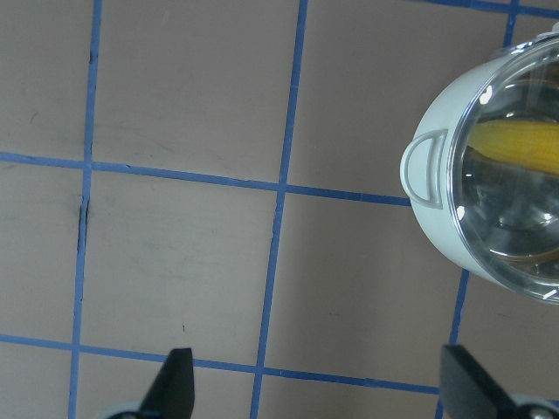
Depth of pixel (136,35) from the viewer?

47.5 cm.

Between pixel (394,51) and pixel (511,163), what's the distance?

18.2 cm.

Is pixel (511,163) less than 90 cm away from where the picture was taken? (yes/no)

Yes.

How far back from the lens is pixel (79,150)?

49.1 cm.

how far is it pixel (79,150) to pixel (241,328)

29.7 cm.

